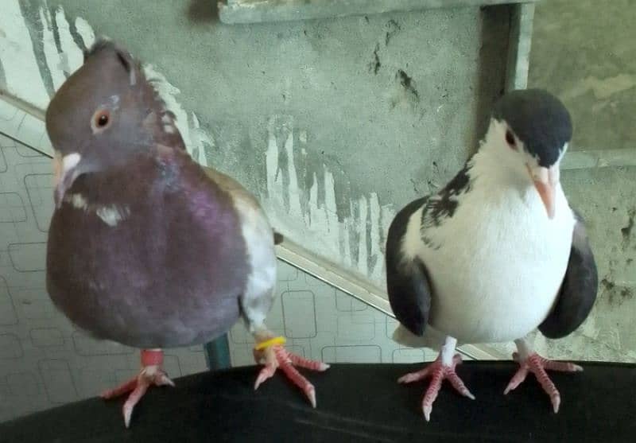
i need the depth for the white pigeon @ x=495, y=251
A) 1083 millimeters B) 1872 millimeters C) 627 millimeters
C)
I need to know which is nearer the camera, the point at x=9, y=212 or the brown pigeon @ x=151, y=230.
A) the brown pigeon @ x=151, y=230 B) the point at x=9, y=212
A)
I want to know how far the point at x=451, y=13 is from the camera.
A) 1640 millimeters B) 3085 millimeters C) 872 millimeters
C)
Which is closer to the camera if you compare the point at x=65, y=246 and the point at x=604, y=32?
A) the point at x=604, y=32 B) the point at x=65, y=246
B)
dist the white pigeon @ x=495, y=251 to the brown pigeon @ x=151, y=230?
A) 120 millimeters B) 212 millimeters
B)
